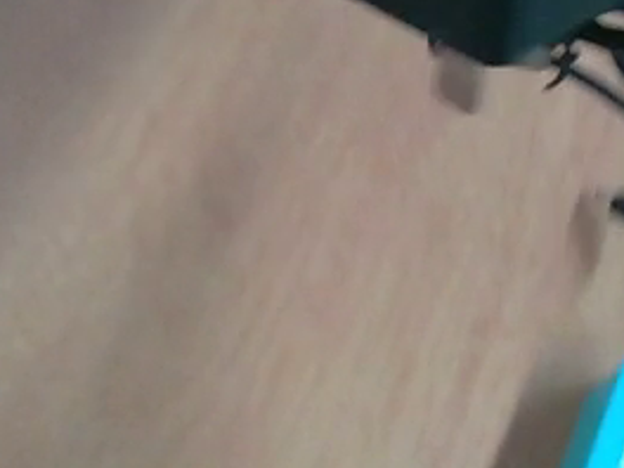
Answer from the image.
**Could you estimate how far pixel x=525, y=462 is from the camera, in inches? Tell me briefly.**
9.8 in, roughly.

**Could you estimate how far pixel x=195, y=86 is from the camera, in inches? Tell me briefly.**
11.8 in, roughly.

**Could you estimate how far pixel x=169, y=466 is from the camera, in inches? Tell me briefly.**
9.7 in, roughly.

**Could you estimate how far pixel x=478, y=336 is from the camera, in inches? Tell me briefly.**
10.4 in, roughly.

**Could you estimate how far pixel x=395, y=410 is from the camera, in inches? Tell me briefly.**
10.0 in, roughly.

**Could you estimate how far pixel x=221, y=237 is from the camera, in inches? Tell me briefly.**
10.9 in, roughly.

